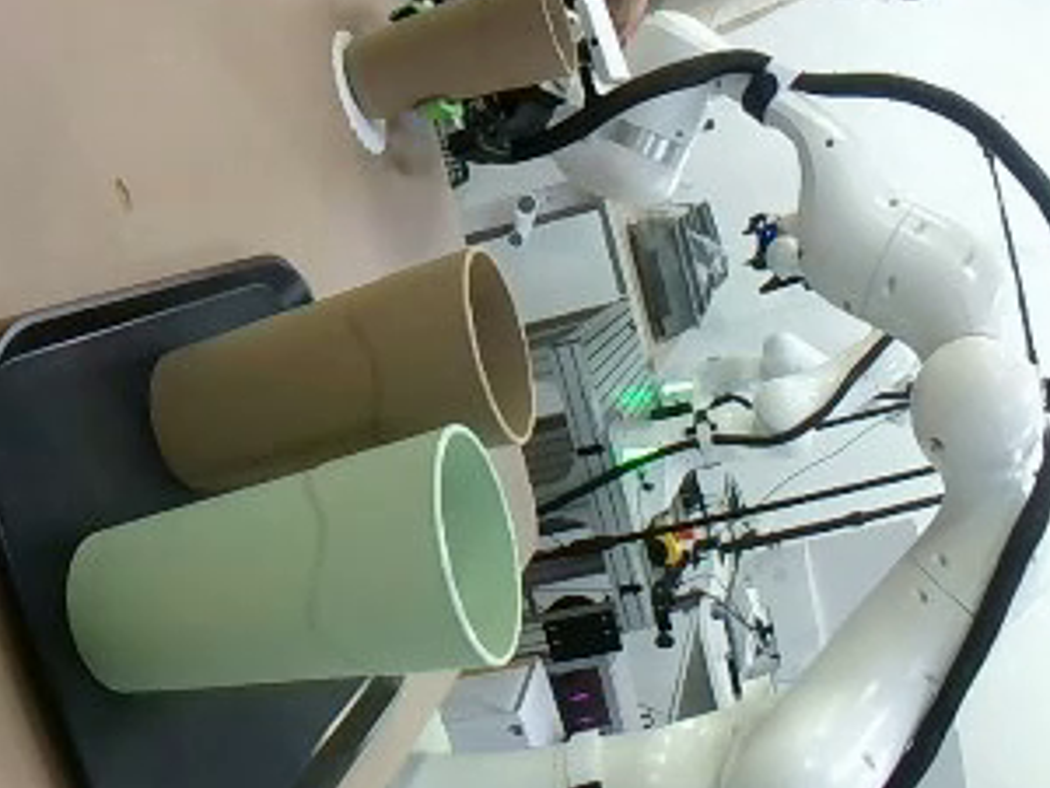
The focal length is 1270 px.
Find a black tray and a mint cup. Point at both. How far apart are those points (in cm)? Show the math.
Black tray: at (197, 782), depth ≈ 52.3 cm
Mint cup: at (351, 565), depth ≈ 40.6 cm
Difference across the image ≈ 13.4 cm
Depth difference = 52.3 - 40.6 = 11.7 cm
Total distance = √(difference across the image² + depth difference²) = √(13.4² + 11.7²) = 17.8 cm
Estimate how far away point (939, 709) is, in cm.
92.2
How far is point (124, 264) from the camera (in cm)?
57.1
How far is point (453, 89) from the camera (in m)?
0.95
